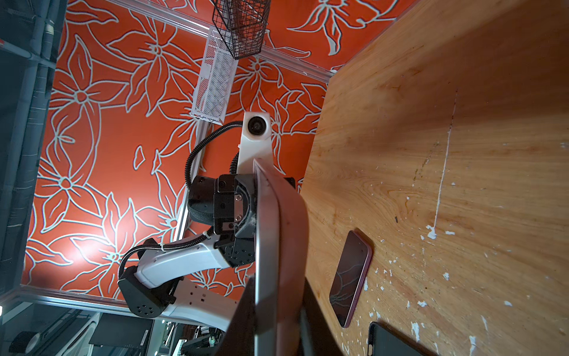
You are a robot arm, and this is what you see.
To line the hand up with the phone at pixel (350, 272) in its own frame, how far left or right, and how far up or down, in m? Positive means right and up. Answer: (0.134, -0.226)
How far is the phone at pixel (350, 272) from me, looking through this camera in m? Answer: 0.360
